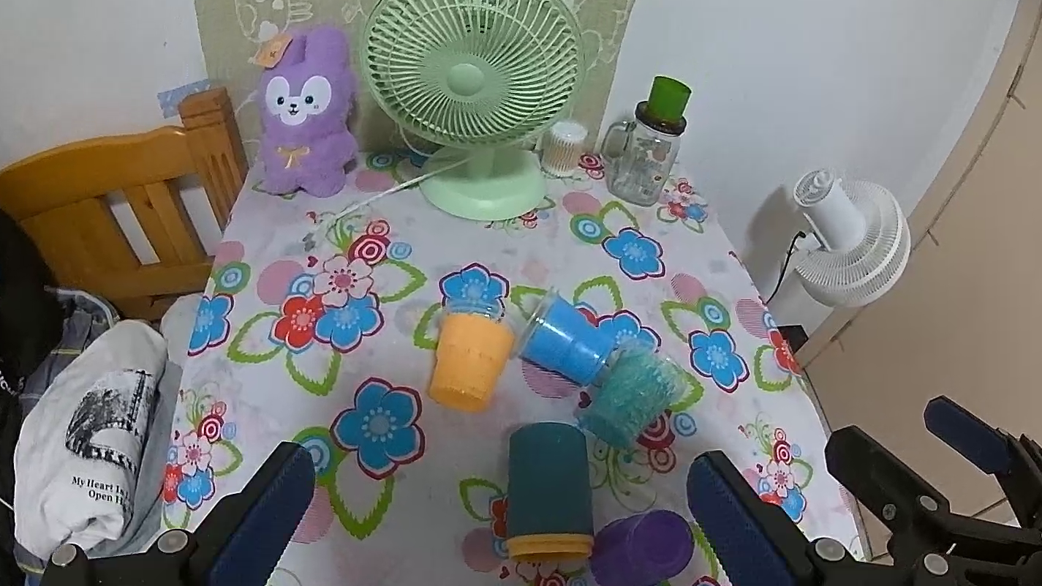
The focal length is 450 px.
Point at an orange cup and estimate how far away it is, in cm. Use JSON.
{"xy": [475, 344], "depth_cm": 38.1}
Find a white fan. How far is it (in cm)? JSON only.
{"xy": [857, 222], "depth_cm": 64.6}
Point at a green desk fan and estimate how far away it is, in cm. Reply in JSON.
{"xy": [471, 53], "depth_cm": 34.7}
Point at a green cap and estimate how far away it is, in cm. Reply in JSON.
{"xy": [670, 96], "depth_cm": 49.5}
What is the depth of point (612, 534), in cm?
30.2
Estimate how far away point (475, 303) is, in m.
0.485
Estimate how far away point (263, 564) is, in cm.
7.9
